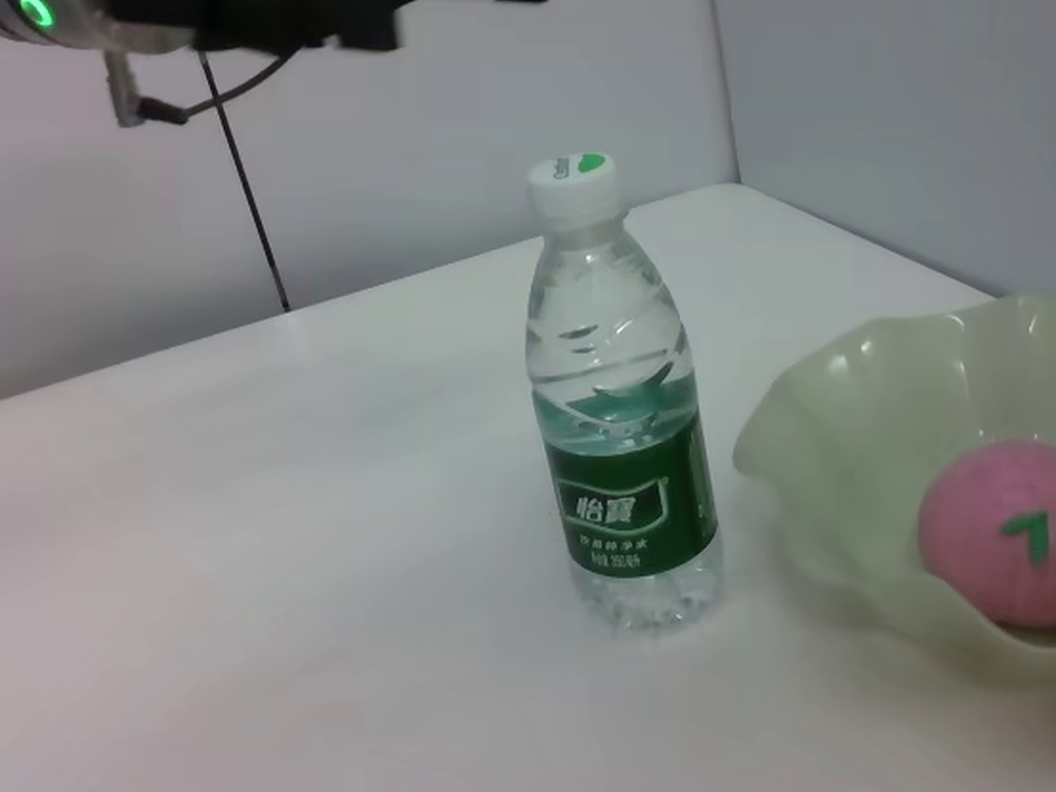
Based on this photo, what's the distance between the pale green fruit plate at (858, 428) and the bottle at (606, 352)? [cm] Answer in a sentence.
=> The 3D distance between the pale green fruit plate at (858, 428) and the bottle at (606, 352) comes to 14.8 cm.
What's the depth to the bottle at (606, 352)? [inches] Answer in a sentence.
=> Seen from the camera, the bottle at (606, 352) lies at a depth of 15.5 in.
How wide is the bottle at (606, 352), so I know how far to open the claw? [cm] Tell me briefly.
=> The bottle at (606, 352) is roughly 5.8 cm across.
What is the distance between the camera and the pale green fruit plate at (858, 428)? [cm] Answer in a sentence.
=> From where the picture was taken, the pale green fruit plate at (858, 428) is about 49.1 cm away.
